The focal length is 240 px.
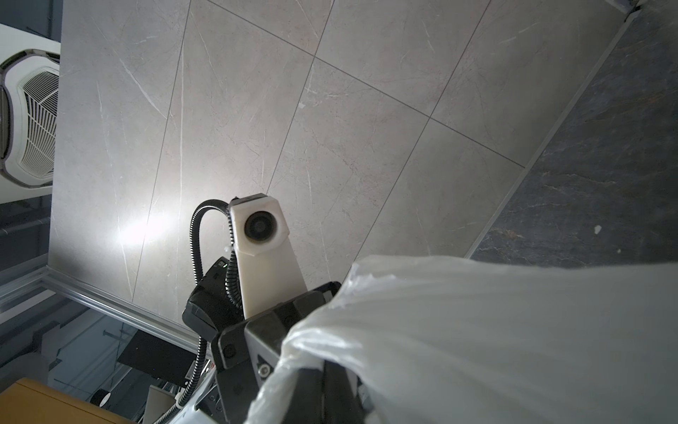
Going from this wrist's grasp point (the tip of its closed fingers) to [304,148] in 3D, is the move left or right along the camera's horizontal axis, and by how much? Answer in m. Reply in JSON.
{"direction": "left", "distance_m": 0.047}

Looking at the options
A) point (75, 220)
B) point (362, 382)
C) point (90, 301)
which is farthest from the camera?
point (90, 301)

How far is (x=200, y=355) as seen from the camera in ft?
0.805

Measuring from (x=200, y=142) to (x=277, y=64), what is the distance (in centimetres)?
22.4

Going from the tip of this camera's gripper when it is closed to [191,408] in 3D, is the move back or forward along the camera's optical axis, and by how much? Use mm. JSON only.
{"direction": "forward", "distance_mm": 188}

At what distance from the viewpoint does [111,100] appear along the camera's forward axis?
508mm

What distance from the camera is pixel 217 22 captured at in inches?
17.73

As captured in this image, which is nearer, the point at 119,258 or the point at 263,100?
the point at 263,100

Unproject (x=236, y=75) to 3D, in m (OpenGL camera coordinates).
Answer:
(-0.180, 0.254, -0.473)

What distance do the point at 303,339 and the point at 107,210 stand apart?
727mm

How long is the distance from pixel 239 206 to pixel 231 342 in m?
0.081

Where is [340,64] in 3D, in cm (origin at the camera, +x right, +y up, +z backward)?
(2.6, 26.2, -45.2)

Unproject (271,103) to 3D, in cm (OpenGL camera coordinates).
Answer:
(-11.3, 20.6, -48.2)

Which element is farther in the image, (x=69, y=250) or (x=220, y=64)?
(x=69, y=250)

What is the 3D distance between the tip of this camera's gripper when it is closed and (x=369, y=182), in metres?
0.439

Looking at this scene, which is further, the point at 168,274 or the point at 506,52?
the point at 168,274

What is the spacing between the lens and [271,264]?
17.0cm

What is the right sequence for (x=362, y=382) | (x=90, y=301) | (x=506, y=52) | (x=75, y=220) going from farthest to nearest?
(x=90, y=301)
(x=75, y=220)
(x=506, y=52)
(x=362, y=382)

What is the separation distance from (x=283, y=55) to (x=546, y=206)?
0.502m

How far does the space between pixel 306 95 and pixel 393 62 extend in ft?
0.575

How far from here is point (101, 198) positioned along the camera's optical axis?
0.573 m

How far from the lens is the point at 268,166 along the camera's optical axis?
519 millimetres

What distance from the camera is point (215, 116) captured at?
498 mm

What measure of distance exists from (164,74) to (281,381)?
23.78 inches

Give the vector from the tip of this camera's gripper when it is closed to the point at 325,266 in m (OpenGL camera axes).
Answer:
(-0.003, -0.071, -0.479)

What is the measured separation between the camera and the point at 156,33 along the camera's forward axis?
1.526 feet

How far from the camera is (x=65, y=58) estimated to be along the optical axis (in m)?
0.493
